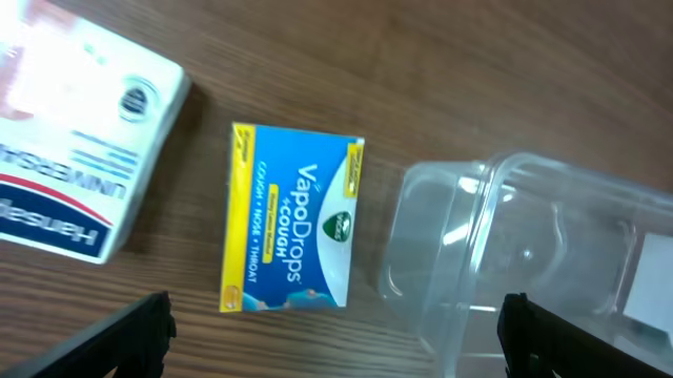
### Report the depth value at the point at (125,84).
Approximately 161 mm.

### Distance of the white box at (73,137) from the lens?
Approximately 156 mm.

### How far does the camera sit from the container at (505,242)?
Approximately 300 mm.

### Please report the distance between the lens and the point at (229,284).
Approximately 200 mm.

